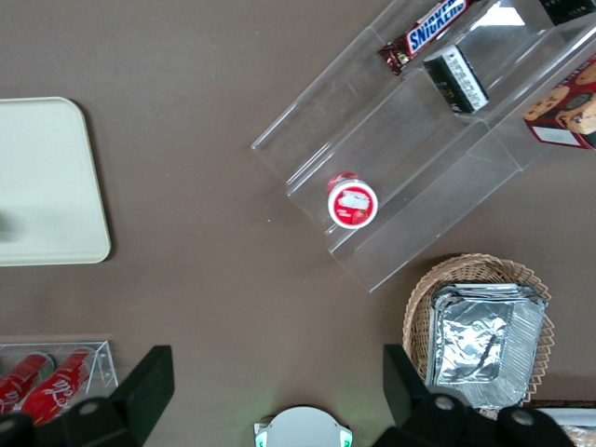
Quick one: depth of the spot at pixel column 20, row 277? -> The depth is 24 inches.
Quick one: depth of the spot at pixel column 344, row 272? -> The depth is 24 inches.
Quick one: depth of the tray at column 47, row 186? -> The depth is 22 inches.
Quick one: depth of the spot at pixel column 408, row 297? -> The depth is 24 inches.
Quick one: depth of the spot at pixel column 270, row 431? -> The depth is 27 inches.
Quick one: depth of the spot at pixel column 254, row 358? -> The depth is 26 inches.
